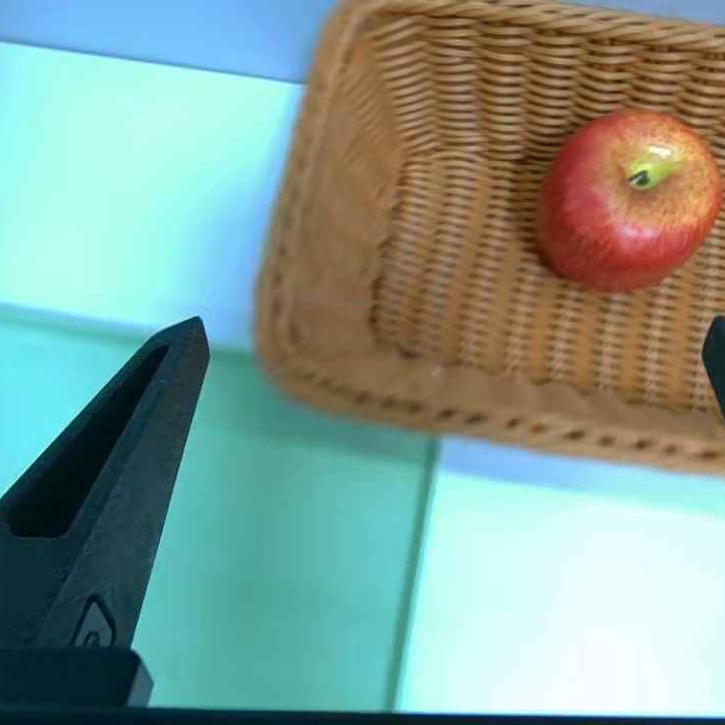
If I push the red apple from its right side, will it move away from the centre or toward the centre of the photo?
Toward the centre
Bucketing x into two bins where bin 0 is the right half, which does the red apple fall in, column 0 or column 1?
Column 0
